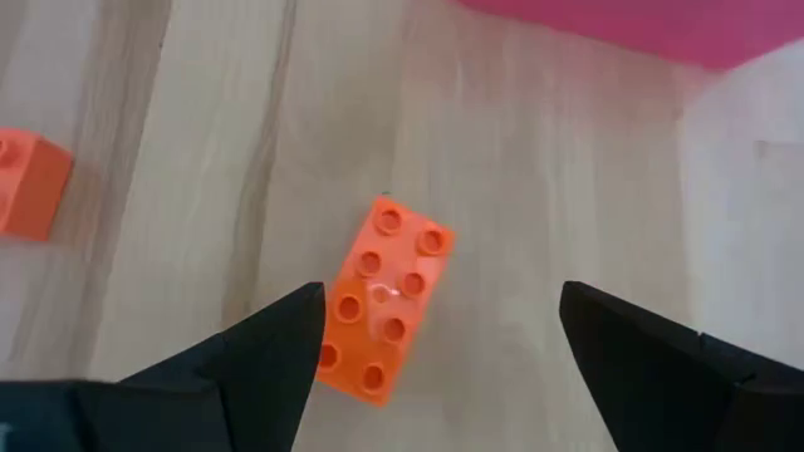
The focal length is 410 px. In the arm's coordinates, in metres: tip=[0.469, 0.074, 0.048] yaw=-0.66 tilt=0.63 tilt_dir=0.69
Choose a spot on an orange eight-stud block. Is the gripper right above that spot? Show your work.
Orange eight-stud block: at (383, 299)
Where the gripper would land: (425, 304)
Error right in the picture ≈ -0.013 m
Error up in the picture ≈ 0.001 m
Picture right, in the arm's axes = (cos(yaw), sin(yaw)) = (cos(-0.66), sin(-0.66)) = (0.790, -0.613)
Picture up, in the arm's axes = (-sin(yaw), cos(yaw)) = (0.613, 0.790)
Move = error right × picture right + error up × picture up = -0.013 × (0.790, -0.613) + 0.001 × (0.613, 0.790) = (-0.010, 0.009) m
New position = tip + move = (0.469, 0.074) + (-0.010, 0.009) = (0.459, 0.083) m
Distance to move = √((-0.010)² + 0.009²) = 0.013 m
Lined up (within 0.02 m)? 0.013 < 0.02, so yes
